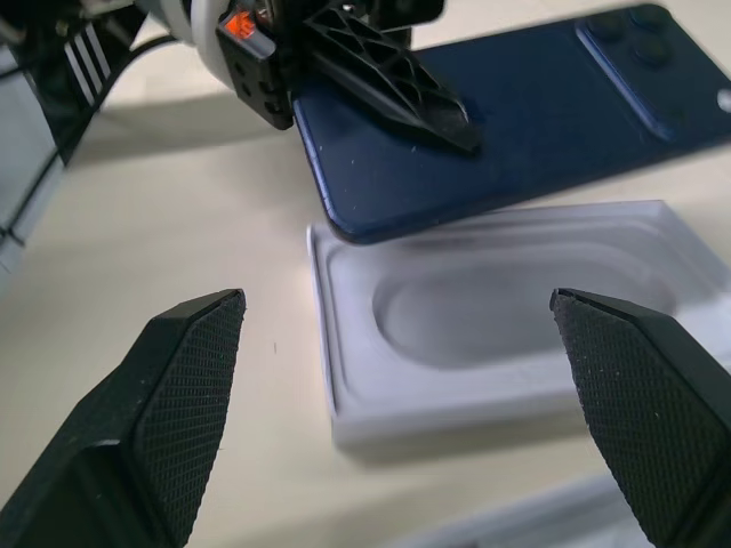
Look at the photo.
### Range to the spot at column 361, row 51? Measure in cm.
14.8

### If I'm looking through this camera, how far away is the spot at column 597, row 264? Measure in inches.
8.2

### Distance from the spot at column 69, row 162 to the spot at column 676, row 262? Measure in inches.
13.1

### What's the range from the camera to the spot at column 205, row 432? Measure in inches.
3.0

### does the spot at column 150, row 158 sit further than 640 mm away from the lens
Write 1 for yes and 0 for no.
0

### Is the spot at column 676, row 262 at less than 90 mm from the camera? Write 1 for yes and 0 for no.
0

